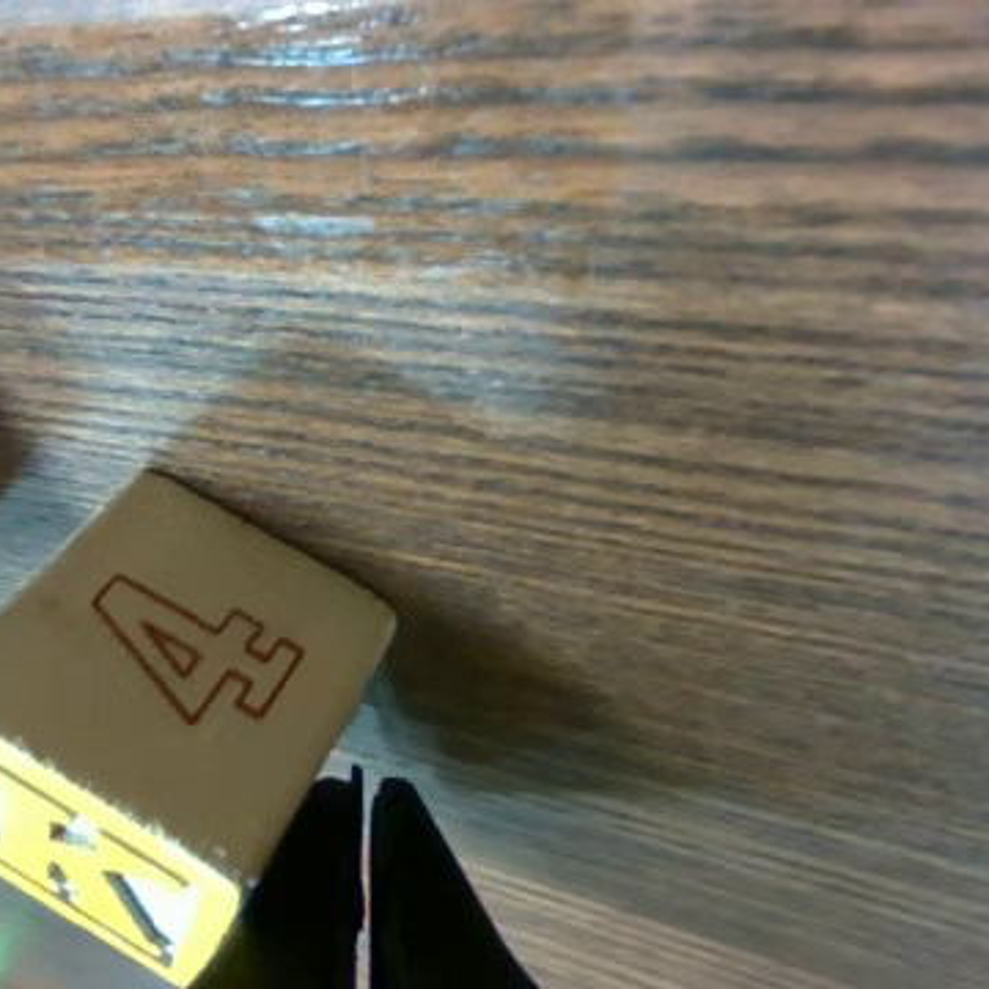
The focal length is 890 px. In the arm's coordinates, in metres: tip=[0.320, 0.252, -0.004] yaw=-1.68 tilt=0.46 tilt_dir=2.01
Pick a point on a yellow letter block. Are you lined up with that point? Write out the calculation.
Yellow letter block: at (133, 715)
Going straight down, the gripper lands at: (391, 760)
Offset right in the image ~ -0.014 m
Offset up in the image ~ 0.028 m
Image right, in the arm's axes = (cos(yaw), sin(yaw)) = (cos(-1.68), sin(-1.68)) = (-0.109, -0.994)
Image up, in the arm's axes = (-sin(yaw), cos(yaw)) = (0.994, -0.109)
Move = offset right * image right + offset up * image up = -0.014 * (-0.109, -0.994) + 0.028 * (0.994, -0.109) = (0.029, 0.011) m
Goal = tip + move = (0.320, 0.252) + (0.029, 0.011) = (0.349, 0.263) m
Distance to move = sqrt(0.029**2 + 0.011**2) = 0.031 m
Lined up (within 0.02 m)? 0.031 >= 0.02, so no
